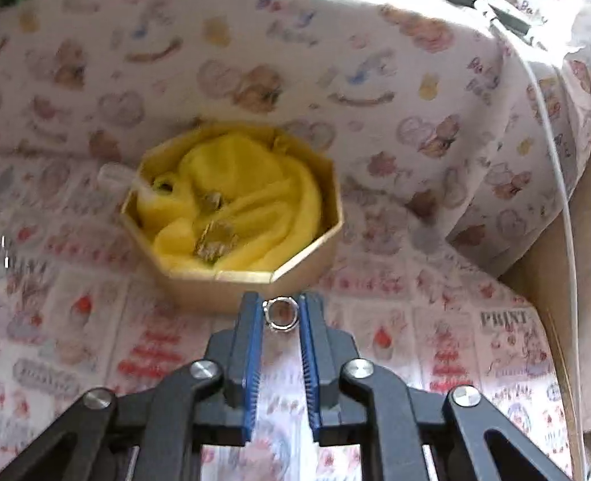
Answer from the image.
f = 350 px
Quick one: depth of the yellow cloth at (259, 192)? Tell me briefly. The depth is 8.3 in.
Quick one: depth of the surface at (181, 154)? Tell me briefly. The depth is 8.6 in.
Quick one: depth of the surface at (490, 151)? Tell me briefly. The depth is 8.0 in.
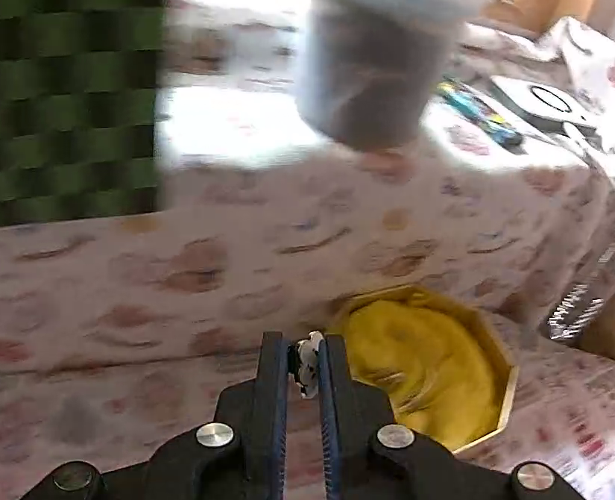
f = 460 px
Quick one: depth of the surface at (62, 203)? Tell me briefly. The depth is 5.7 in.
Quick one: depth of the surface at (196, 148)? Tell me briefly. The depth is 7.6 in.
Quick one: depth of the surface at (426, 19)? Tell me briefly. The depth is 7.2 in.
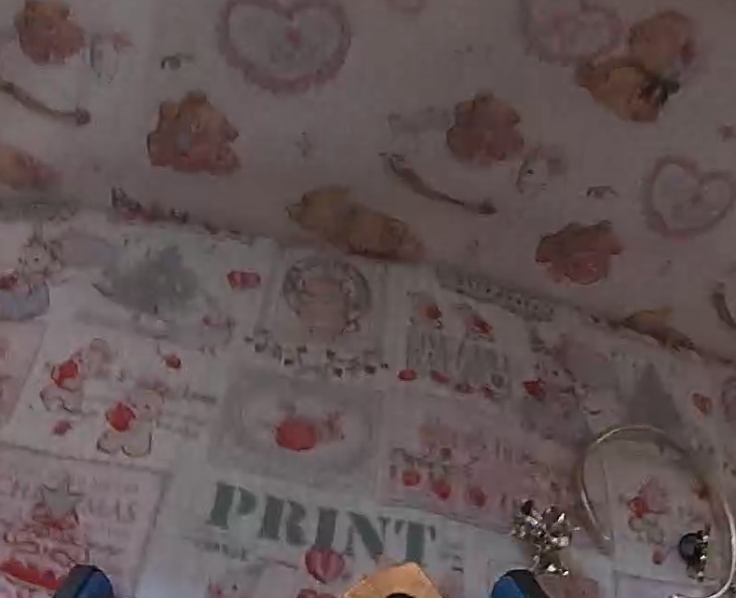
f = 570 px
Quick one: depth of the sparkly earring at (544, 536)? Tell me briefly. The depth is 5.4 in.
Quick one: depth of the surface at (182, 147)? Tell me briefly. The depth is 6.7 in.
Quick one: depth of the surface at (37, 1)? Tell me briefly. The depth is 5.2 in.
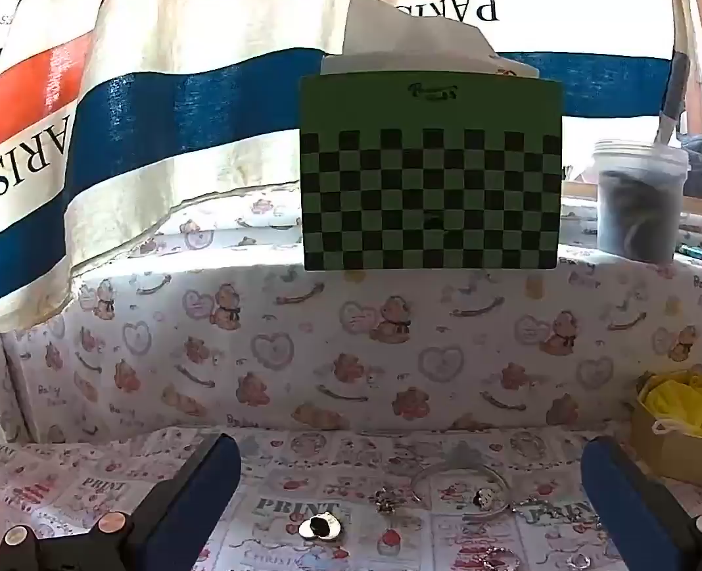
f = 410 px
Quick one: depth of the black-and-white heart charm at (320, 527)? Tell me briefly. The depth is 8.0 in.
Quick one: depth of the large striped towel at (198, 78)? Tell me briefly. The depth is 10.5 in.
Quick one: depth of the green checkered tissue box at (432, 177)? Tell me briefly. The depth is 9.7 in.
